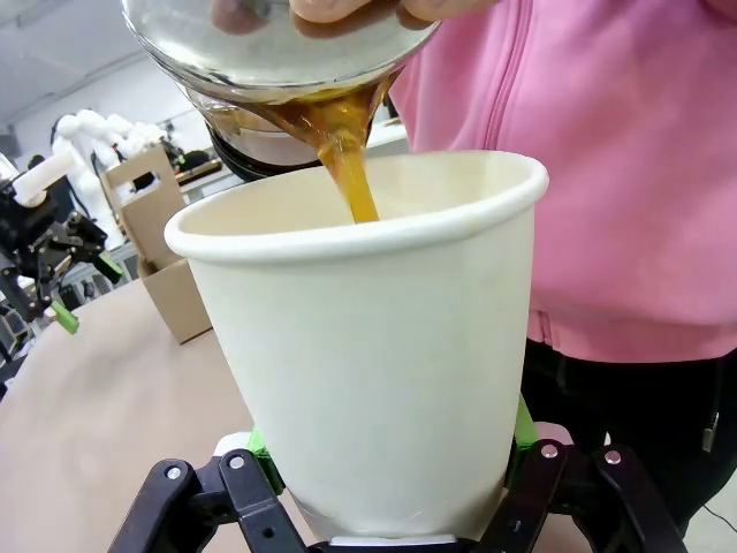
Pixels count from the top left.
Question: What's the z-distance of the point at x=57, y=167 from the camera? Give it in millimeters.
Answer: about 321 mm

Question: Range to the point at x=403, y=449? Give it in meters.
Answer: about 0.075 m

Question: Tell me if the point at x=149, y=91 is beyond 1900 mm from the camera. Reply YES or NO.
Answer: YES

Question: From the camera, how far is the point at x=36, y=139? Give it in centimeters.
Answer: about 431.3 cm

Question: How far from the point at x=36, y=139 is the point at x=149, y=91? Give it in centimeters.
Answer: about 184.1 cm

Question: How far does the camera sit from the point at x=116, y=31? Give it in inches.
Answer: about 132.9 in

